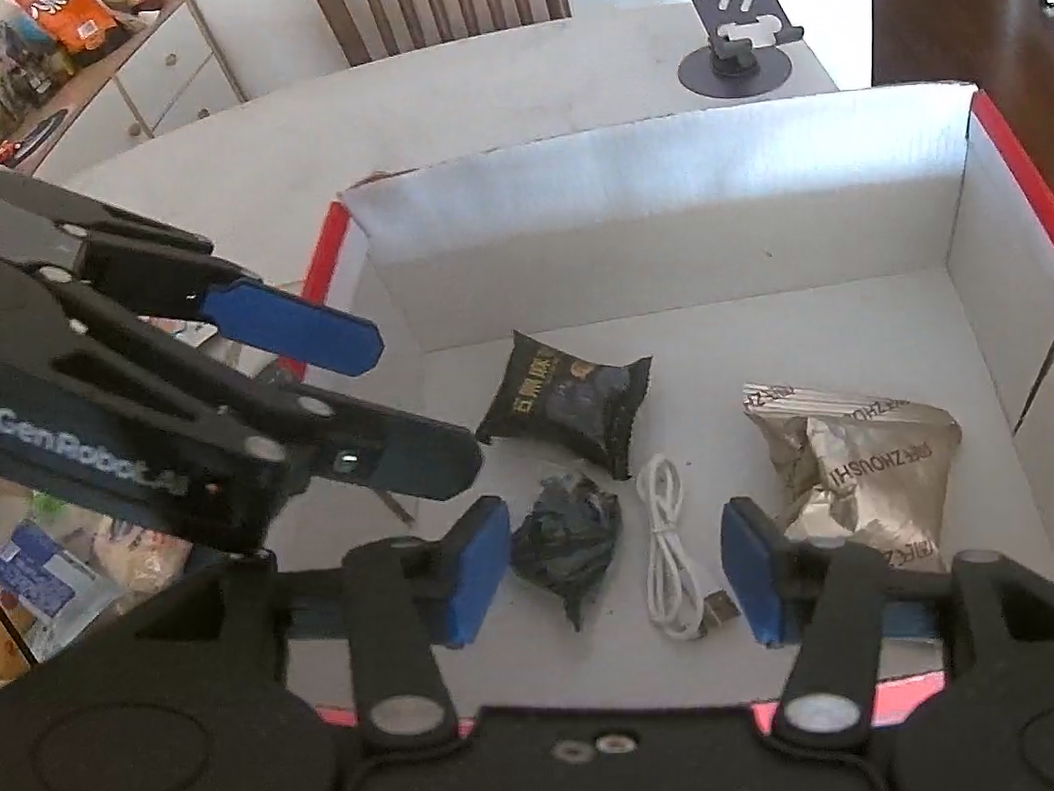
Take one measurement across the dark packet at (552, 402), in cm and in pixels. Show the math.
Physical size ≈ 6.0 cm
Edges: (497, 392), (634, 419)
Apparent size = sqrt((634 - 497)^2 + (419 - 392)^2) = 140 px
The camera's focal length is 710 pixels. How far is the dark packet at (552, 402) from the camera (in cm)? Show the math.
Distance from the camera = focal length * physical size / apparent size = 710 * 6.0 / 140 = 30.4 cm
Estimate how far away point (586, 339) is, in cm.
34.1
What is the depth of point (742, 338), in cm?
32.3
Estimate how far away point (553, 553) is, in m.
0.253
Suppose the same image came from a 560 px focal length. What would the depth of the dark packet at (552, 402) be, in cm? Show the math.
Distance from the camera = focal length * physical size / apparent size = 560 * 6.0 / 140 = 24.0 cm
